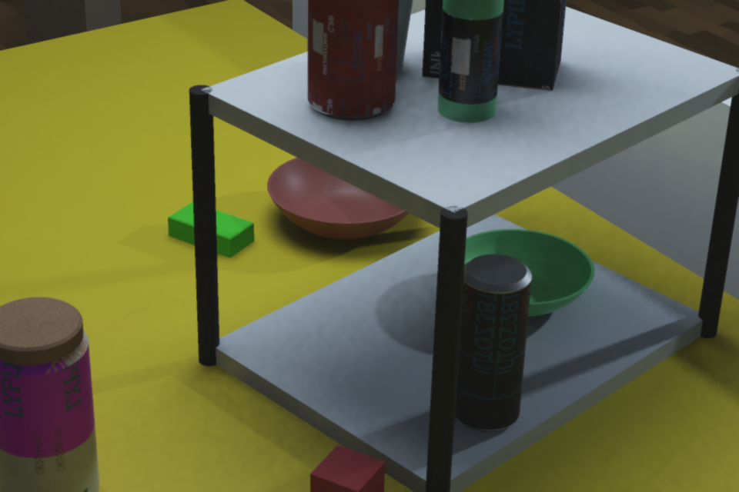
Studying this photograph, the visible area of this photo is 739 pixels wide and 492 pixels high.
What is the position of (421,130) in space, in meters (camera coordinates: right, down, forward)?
(0.038, -0.085, 1.156)

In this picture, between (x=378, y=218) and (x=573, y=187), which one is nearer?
(x=378, y=218)

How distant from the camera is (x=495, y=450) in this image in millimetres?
1207

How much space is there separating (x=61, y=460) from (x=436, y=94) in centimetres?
39.1

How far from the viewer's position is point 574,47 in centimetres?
129.8

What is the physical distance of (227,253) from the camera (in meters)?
1.478

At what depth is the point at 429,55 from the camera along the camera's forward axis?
4.029 ft

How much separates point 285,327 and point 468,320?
8.75 inches

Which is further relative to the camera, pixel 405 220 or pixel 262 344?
pixel 405 220

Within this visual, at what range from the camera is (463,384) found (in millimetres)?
1211

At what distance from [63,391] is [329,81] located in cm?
29.2

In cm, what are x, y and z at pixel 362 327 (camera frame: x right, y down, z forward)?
(-0.6, 7.0, 135.1)

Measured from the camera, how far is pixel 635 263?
1490 mm

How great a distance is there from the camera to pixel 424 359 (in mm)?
1312

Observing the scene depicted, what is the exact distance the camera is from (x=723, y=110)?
4.968 feet

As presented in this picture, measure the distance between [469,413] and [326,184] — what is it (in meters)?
0.428

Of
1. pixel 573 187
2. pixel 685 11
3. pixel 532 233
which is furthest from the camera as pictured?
pixel 685 11
